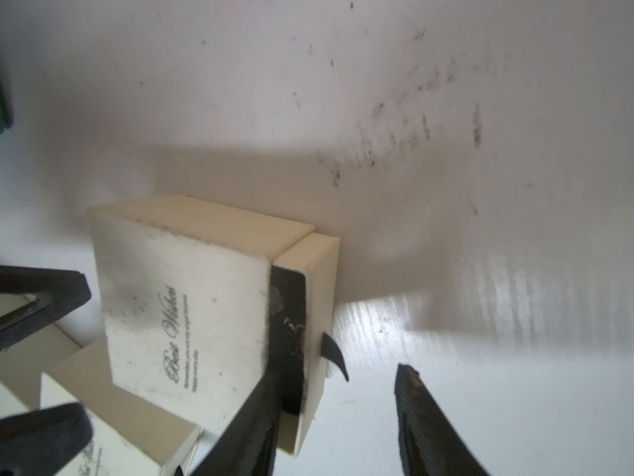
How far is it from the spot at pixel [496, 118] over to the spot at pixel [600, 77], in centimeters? Looks like 2.7 centimeters.
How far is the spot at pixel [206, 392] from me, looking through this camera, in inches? It's about 4.4 inches away.
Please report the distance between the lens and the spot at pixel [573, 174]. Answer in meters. Somewhere near 0.079 meters.
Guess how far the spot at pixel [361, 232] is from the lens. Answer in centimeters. I'd say 10.7 centimeters.
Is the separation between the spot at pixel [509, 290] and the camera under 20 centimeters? yes
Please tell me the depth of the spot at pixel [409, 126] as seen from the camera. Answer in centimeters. Around 9.1 centimeters.
